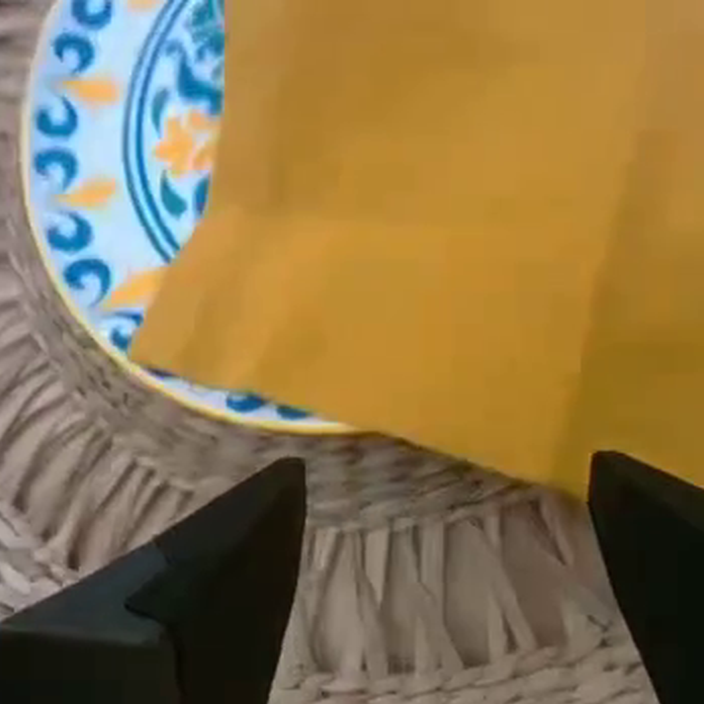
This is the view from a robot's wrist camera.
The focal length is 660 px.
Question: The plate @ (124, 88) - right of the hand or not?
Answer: No

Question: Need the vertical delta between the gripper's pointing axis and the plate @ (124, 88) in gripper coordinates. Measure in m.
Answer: Up 0.069 m

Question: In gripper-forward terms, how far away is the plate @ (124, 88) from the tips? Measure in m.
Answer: 0.124 m

